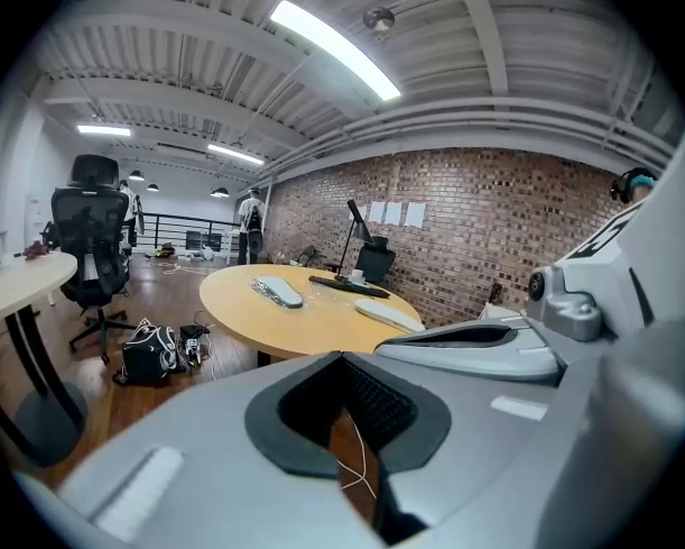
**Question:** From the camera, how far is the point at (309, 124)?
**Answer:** 96.9 in

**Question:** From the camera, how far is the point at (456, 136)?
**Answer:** 57.9 in

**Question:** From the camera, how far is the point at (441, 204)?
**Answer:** 67.1 in

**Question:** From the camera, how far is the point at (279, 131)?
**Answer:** 98.6 in

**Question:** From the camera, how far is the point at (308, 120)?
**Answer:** 93.1 in

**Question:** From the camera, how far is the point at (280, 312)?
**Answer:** 19.8 in

